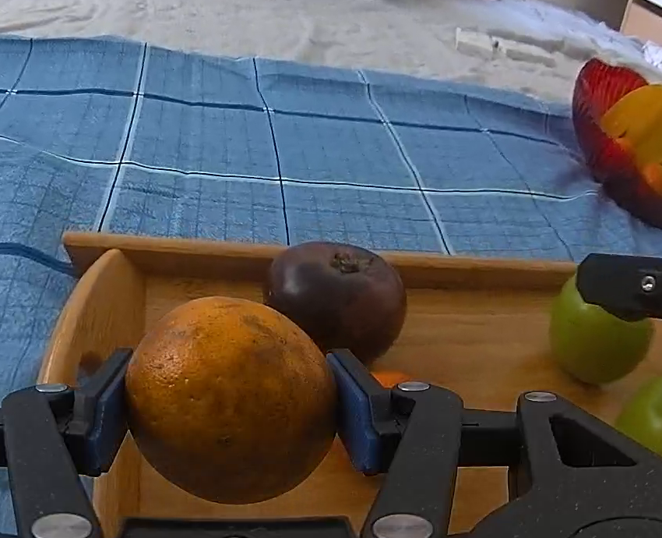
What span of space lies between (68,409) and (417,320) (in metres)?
0.228

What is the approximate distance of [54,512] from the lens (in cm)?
6.1

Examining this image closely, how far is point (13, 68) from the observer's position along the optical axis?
0.434m

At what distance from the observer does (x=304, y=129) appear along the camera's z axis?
464 millimetres

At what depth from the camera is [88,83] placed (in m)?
0.436

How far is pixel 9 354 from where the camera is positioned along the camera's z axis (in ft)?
0.736

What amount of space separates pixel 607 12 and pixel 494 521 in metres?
2.042

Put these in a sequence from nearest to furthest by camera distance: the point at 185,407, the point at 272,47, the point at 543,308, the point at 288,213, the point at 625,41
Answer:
the point at 185,407 → the point at 543,308 → the point at 288,213 → the point at 272,47 → the point at 625,41

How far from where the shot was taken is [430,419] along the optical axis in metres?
0.095

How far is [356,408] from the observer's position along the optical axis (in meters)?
0.114

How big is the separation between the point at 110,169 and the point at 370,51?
0.460m

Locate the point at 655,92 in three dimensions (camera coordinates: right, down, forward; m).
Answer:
(0.350, -0.173, 0.525)

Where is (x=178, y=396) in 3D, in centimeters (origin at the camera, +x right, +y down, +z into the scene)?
(-3.0, 2.6, 11.2)

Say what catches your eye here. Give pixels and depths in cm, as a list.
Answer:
- wooden tray [113, 305]: 24.1 cm
- dark purple fruit [336, 295]: 24.3 cm
- blue checked cloth [6, 164]: 30.8 cm

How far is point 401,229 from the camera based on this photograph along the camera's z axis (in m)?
0.387

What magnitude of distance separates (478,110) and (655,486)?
1.839 feet

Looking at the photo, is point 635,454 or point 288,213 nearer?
point 635,454

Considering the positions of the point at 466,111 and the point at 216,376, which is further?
the point at 466,111
